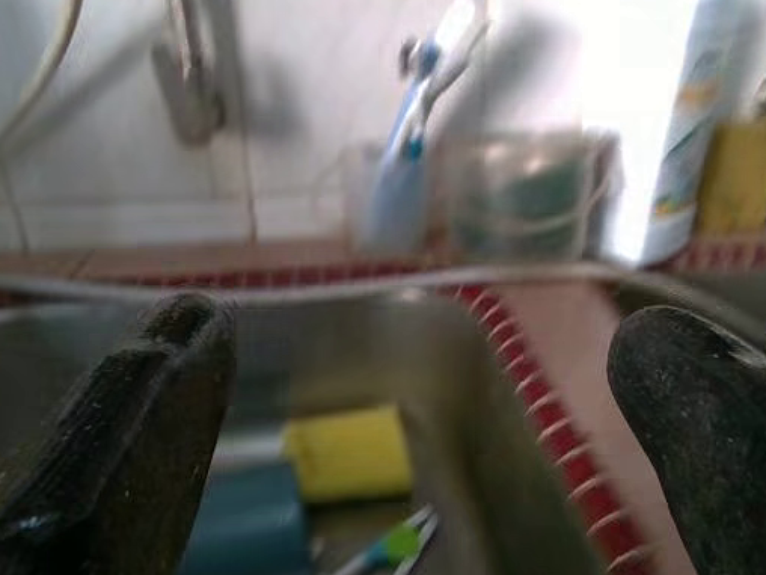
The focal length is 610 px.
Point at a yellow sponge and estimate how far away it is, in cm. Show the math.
Pixel: (350, 455)
Edge pixels: (339, 413), (353, 498)
Apparent size = sqrt((353 - 339)^2 + (498 - 413)^2) = 86 px
True size ≈ 6.6 cm
Distance = focal length * true size / apparent size = 610 * 6.6 / 86 = 46.8 cm
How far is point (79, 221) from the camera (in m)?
0.489
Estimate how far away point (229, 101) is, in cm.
46.2
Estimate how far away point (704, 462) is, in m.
0.077
